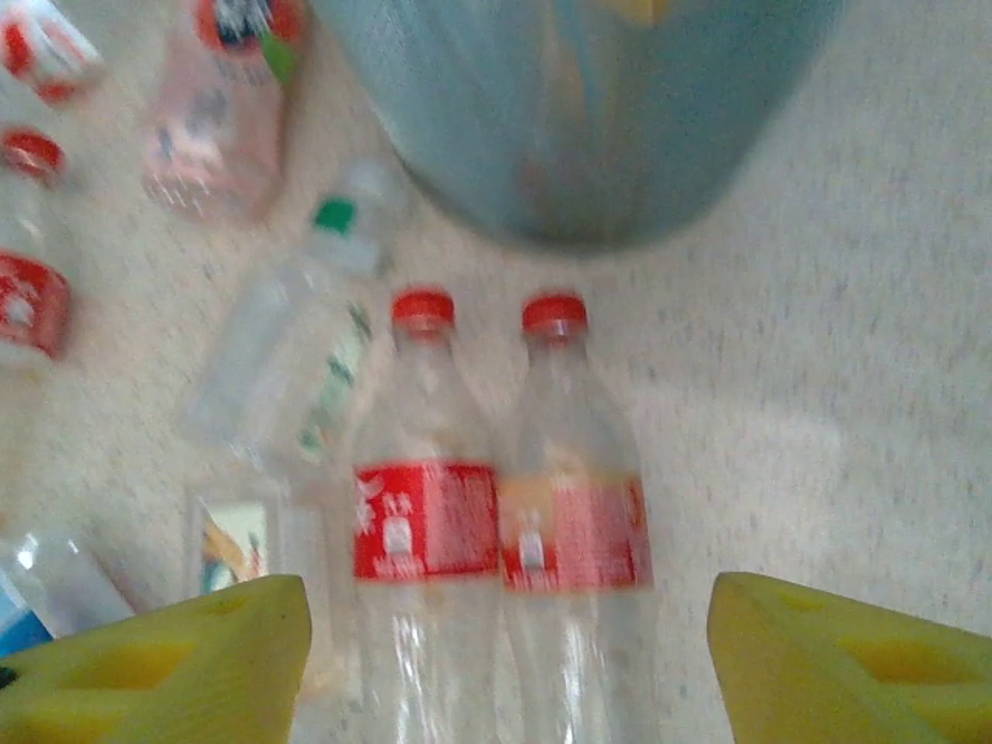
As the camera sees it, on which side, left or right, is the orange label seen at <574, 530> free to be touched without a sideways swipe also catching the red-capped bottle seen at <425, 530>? right
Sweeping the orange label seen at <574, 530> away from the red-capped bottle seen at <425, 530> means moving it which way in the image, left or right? right
